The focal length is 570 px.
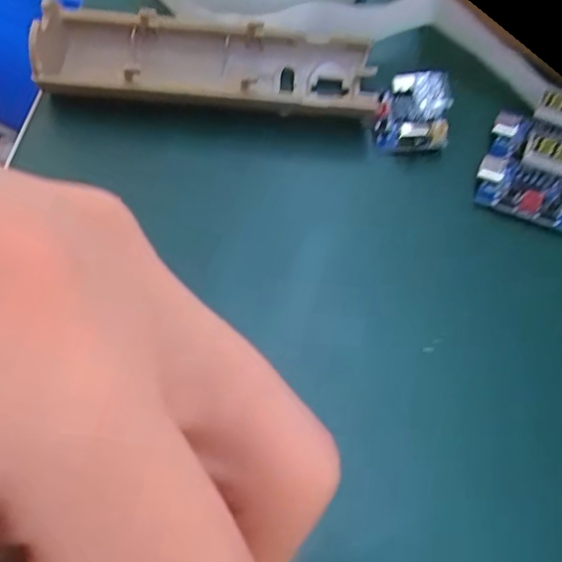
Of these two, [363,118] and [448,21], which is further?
[448,21]

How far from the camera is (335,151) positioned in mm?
188

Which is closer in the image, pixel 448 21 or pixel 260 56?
pixel 260 56

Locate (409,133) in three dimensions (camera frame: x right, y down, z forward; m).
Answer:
(0.041, -0.047, 0.182)

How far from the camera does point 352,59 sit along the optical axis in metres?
0.198

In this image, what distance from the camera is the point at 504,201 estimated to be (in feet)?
0.554

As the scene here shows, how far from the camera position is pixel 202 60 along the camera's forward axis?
0.635 feet

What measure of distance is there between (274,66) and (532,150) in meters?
0.087

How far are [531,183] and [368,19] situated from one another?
82mm

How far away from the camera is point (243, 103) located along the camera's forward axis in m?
0.179

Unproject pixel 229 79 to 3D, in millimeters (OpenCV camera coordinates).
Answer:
(-17, -67, 190)

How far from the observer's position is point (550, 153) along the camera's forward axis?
0.168 m

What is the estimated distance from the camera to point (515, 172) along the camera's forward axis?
172mm

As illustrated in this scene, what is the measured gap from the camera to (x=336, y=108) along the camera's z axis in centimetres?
17.9

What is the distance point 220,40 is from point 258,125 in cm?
3.3

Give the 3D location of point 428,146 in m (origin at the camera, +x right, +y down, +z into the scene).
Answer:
(0.047, -0.043, 0.181)

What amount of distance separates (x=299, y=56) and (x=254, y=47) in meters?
0.016

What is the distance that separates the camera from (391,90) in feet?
0.631

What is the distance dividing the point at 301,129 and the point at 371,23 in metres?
0.053
